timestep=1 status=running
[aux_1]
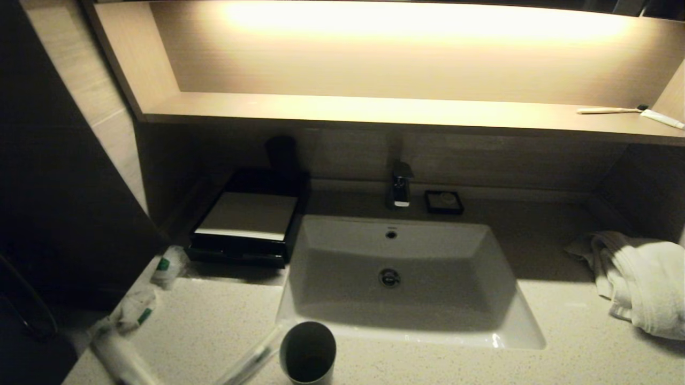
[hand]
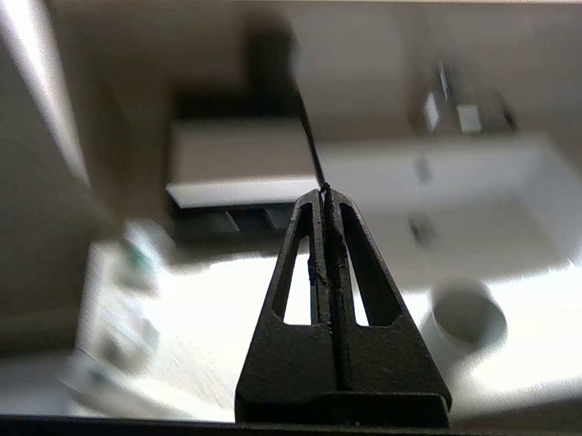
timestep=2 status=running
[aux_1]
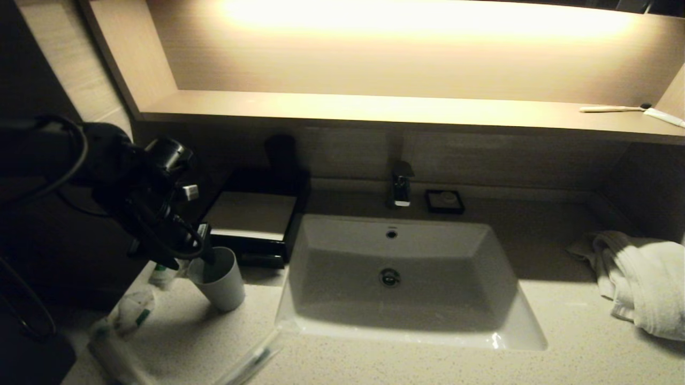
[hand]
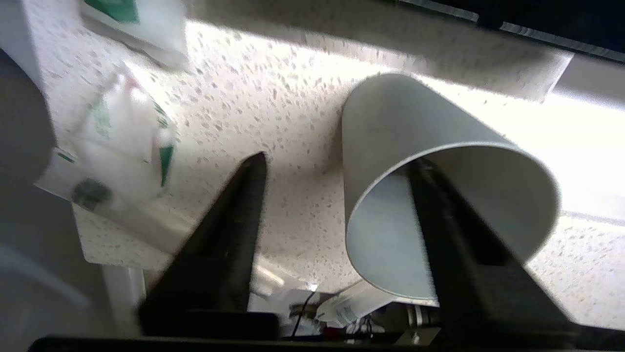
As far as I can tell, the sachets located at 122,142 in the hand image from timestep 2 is 18.3 cm from the camera.
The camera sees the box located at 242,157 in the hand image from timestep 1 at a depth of 57.4 cm.
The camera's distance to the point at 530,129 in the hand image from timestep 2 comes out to 22.4 cm.
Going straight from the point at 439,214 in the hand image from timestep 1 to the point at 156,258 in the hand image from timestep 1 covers 58.1 cm.
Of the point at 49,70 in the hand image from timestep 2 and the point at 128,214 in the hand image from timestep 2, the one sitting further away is the point at 128,214 in the hand image from timestep 2.
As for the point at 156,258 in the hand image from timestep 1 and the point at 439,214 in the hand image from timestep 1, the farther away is the point at 439,214 in the hand image from timestep 1.
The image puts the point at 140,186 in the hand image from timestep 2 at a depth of 20.2 cm.
